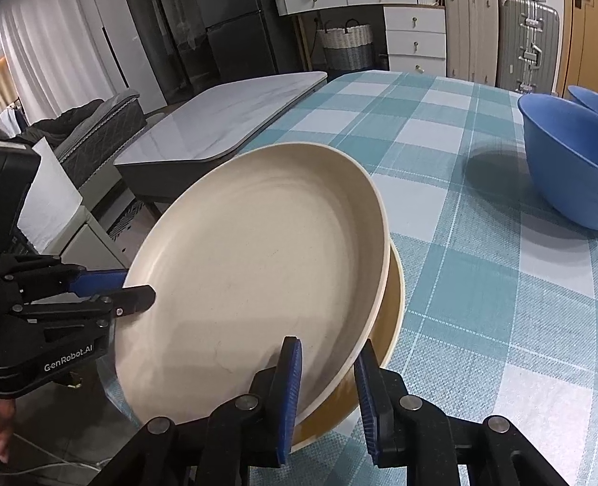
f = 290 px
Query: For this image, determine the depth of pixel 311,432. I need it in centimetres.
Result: 10.8
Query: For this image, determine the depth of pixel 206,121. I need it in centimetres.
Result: 79.1
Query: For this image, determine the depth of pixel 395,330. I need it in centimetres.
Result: 11.8
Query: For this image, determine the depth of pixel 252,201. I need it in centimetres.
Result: 21.3
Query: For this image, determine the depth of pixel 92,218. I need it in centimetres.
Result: 34.2
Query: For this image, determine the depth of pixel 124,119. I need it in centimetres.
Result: 127.6
